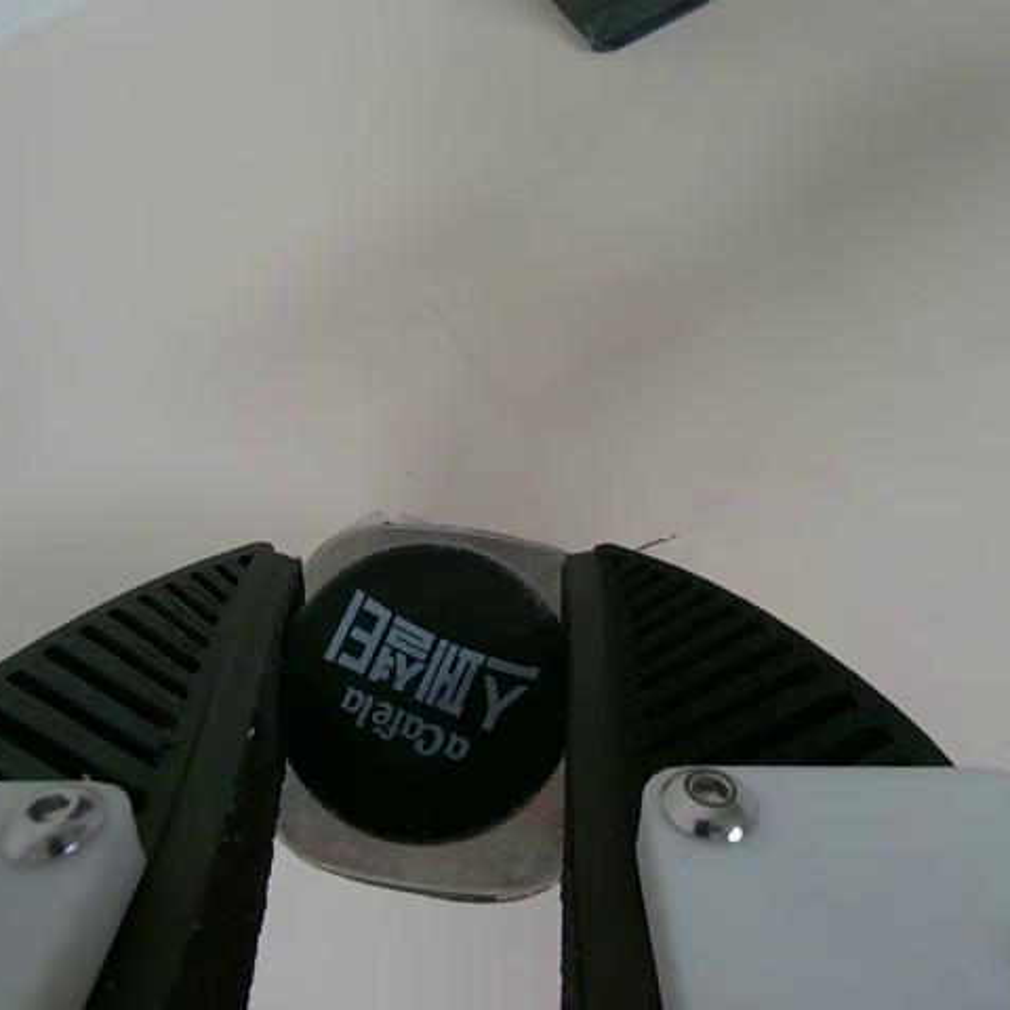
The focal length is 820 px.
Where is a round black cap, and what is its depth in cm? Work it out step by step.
Location: (421, 684)
Endpoints: (422, 546), (422, 842)
Span in pixels = 842 - 546 = 296 px
Actual span ~ 3.8 cm
Depth = focal length * actual span / span in pixels = 820 * 3.8 / 296 = 10.5 cm
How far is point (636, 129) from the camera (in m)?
0.336
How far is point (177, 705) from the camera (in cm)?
8.7
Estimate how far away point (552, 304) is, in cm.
31.0
